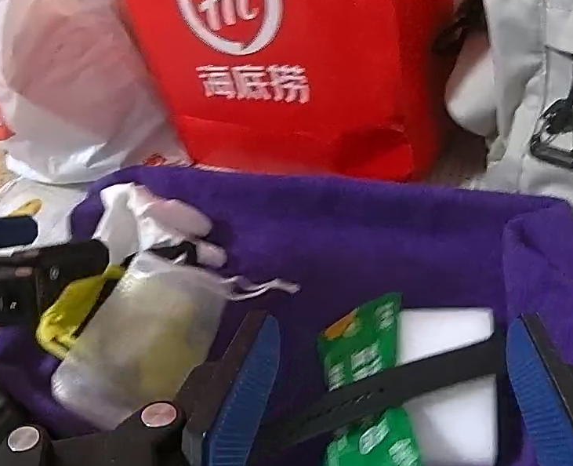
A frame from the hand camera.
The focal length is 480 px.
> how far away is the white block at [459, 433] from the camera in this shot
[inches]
Maybe 7.2 inches.
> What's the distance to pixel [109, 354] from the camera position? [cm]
It's 26.4 centimetres away.
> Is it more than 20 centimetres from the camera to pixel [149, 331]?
yes
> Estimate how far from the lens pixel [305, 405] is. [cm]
I'd estimate 21.1 centimetres.
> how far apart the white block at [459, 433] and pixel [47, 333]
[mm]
My estimate is 249 millimetres.
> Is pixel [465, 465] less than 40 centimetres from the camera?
yes
